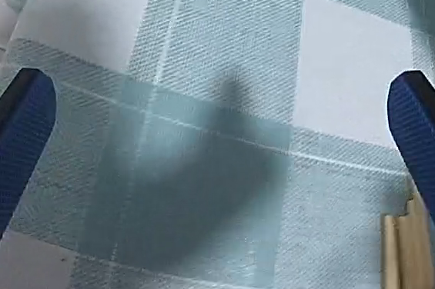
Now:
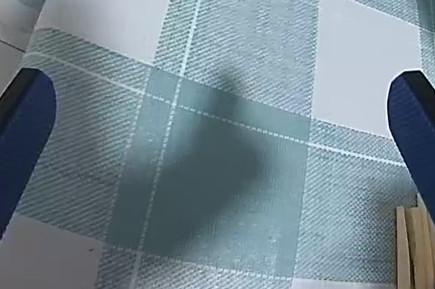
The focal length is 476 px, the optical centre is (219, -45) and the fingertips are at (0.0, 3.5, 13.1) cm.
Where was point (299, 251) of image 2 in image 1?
[279, 262]
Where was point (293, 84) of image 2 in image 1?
[275, 91]
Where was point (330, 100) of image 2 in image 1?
[312, 107]
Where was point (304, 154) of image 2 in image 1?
[285, 163]
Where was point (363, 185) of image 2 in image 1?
[348, 194]
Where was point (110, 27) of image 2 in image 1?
[84, 36]
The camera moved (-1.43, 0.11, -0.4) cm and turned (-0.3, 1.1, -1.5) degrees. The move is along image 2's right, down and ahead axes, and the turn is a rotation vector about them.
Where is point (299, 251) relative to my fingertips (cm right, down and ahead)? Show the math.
Match in image 1: (279, 262)
Lens distortion: too large to triangulate
Depth: about 15.6 cm
Right of the camera: about 3.1 cm
Down from the camera: about 11.5 cm
Offset = (right, down, depth) - fingertips = (3.1, 11.5, 15.6) - (0.0, 3.5, 13.1) = (3.1, 8.0, 2.5) cm
If I closed now, would that point be between the fingertips? no
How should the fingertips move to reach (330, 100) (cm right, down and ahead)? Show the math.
Match in image 1: (312, 107)
Lens distortion: large, but it has little effect on this depth
Without the rotation = (312, 107) rotated by (0.3, -1.1, 1.5) degrees = (298, 106)
Disparity in x = 298 - 330 = -32 px
Pixels from centre = 298 - 219 = 79 px
Depth = (focal length * move right - pixels from centre * move ahead) / disparity = (476 * (-1.43) - 79 * (-0.4)) / (-32) = (-680.68 - (-31.6)) / (-32) = -649.08 / (-32) = 20.3 cm
Right of the camera: about 5.0 cm
Down from the camera: about 6.5 cm
Offset = (right, down, depth) - fingertips = (5.0, 6.5, 20.3) - (0.0, 3.5, 13.1) = (5.0, 3.0, 7.2) cm
If I closed now, would that point be between the fingertips? no
